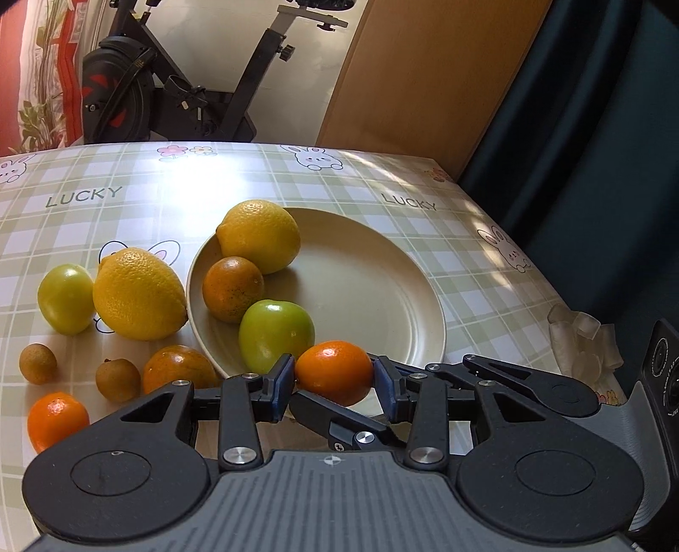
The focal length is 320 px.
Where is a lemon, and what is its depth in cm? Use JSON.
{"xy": [140, 299], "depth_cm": 15.5}
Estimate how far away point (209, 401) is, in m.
0.091
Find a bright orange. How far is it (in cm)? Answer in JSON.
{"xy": [335, 370], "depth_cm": 13.5}
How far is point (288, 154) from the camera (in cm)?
41.7
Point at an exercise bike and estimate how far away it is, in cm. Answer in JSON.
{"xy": [123, 104], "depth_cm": 80.3}
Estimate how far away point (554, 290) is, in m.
0.406
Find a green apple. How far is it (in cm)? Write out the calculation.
Location: (274, 328)
Endpoints: (239, 347), (309, 315)
Span in the image = √((309 - 239)² + (347 - 315)²) = 77 px
Actual span ≈ 4.5 cm
Distance = focal length · actual span / span in the image = 320 · 4.5 / 77 = 18.7 cm
